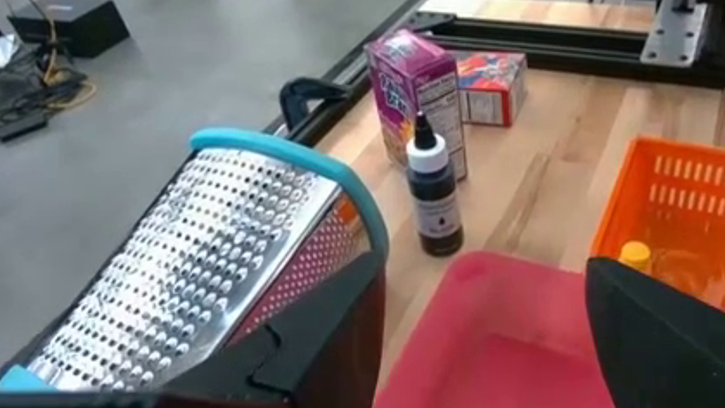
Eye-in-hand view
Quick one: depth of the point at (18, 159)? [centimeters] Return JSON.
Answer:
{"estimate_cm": 253.4}
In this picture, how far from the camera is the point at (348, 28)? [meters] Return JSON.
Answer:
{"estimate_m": 2.878}
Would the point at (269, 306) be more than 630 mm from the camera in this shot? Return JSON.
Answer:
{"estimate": false}
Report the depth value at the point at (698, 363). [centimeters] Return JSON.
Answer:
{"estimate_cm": 6.5}
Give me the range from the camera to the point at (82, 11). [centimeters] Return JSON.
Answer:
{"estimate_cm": 308.4}
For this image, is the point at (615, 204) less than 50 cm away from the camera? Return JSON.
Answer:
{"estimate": true}
